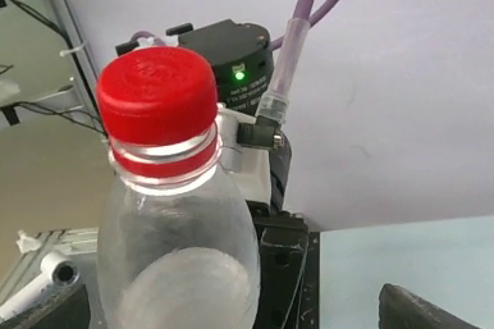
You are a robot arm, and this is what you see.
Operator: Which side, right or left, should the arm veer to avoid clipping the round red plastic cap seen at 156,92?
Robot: right
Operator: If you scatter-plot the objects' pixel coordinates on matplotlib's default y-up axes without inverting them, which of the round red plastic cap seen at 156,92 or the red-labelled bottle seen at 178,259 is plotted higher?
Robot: the red-labelled bottle
